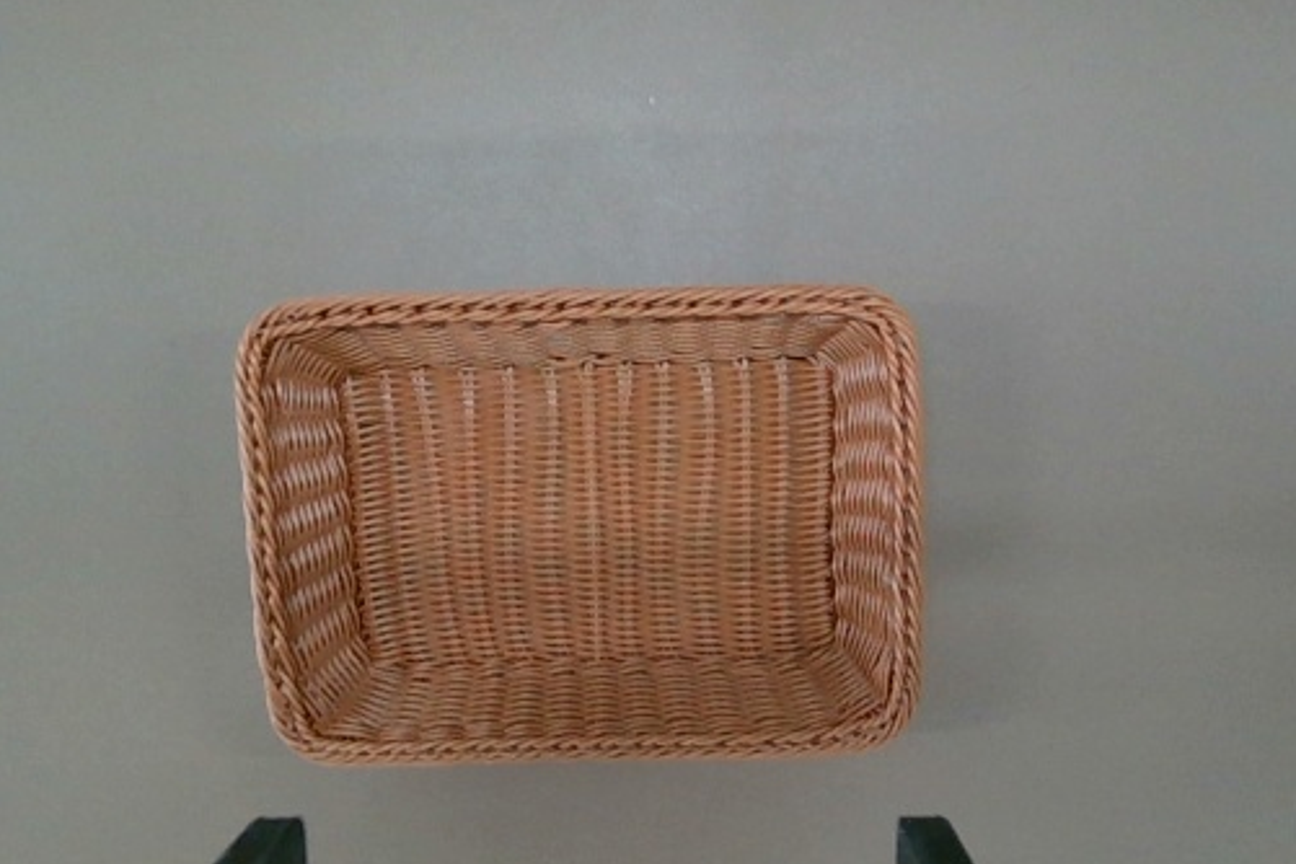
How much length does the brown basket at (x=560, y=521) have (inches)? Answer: 13.3 in
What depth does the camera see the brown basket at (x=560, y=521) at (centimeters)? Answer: 56.2 cm
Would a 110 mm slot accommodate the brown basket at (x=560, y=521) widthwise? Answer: No
